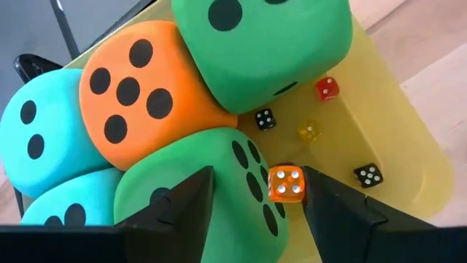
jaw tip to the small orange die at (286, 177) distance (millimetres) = 16
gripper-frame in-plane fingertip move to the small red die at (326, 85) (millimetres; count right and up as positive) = (+58, +29)
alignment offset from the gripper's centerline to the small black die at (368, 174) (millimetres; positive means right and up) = (+81, -26)
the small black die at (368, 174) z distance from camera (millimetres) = 161
